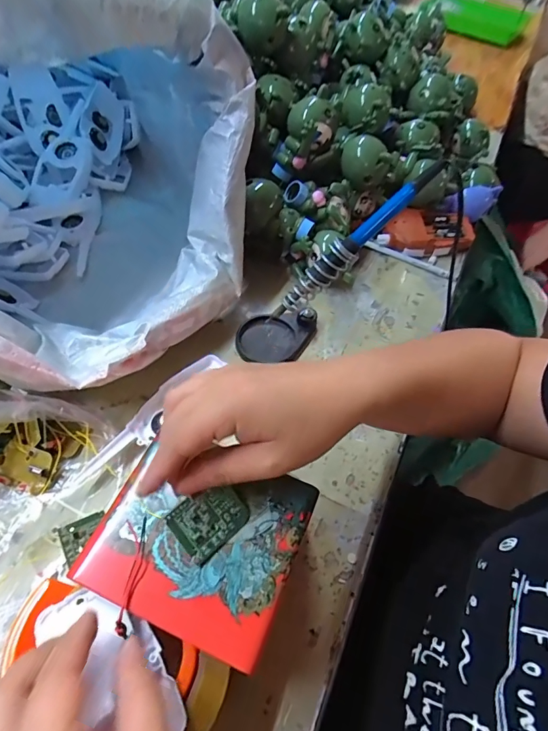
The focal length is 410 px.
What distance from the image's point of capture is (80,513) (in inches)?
13.39

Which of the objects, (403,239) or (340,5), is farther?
(340,5)

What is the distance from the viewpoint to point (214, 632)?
8.78 inches

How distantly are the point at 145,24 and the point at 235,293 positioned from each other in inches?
8.95

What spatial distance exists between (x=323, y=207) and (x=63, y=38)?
284mm

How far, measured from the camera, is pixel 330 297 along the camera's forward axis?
494 mm

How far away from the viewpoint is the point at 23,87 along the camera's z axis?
511mm

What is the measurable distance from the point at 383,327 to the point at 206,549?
0.322m

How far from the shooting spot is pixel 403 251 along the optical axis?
1.737ft

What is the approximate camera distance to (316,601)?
0.313 m

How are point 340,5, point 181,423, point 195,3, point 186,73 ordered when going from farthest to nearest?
point 340,5 > point 186,73 > point 195,3 > point 181,423

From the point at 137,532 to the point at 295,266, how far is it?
354mm

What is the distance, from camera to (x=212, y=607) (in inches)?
9.02

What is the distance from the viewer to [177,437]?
0.212m

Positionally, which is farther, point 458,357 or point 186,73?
point 186,73

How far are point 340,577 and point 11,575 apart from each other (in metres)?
0.250

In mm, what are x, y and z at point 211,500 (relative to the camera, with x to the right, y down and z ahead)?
(-38, 82, 250)

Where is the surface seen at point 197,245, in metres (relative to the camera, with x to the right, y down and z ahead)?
(-0.082, -0.128, 0.438)

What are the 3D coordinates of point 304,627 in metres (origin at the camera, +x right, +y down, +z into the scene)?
(0.023, 0.193, 0.304)

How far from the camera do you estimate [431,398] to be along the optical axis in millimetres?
279

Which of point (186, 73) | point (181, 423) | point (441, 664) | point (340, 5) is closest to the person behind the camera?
point (181, 423)

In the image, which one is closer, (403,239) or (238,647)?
(238,647)

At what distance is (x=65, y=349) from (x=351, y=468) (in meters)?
0.280
